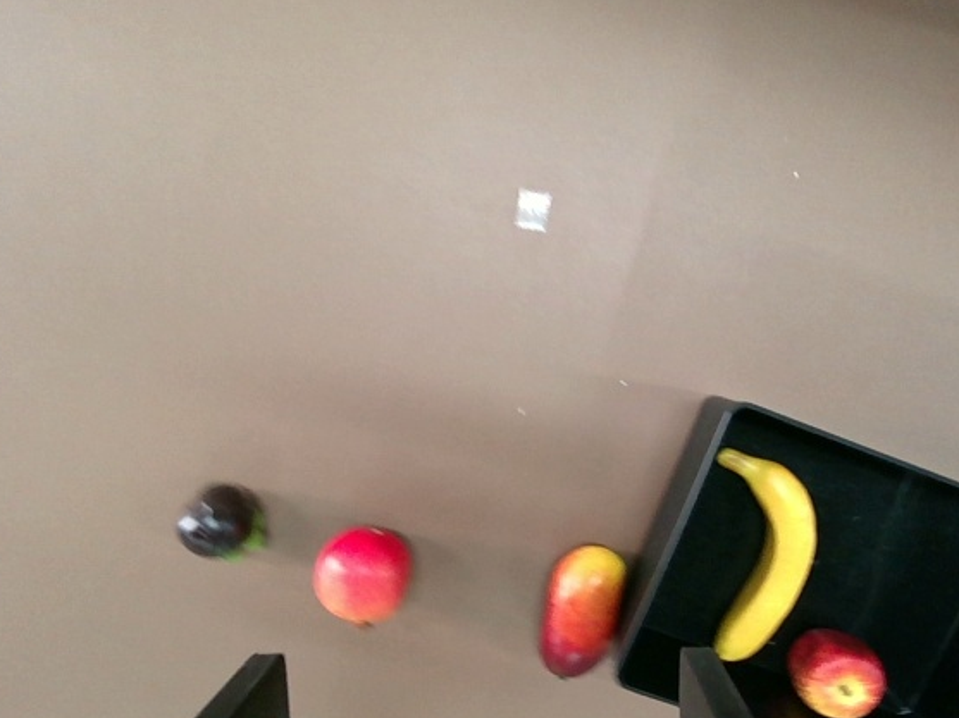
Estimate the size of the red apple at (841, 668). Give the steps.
True size ≈ 7.4 cm
Endpoints: (807, 703), (866, 644)
Size in pixels = √((866 − 807)² + (703 − 644)²) = 83 px
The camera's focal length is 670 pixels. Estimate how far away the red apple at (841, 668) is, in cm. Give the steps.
Distance = focal length × true size / size in pixels = 670 × 7.4 / 83 = 59.7 cm
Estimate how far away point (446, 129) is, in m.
0.533
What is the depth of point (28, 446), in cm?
59.1
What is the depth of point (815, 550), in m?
0.600
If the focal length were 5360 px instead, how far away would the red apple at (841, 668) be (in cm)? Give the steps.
Distance = focal length × true size / size in pixels = 5360 × 7.4 / 83 = 477.9 cm
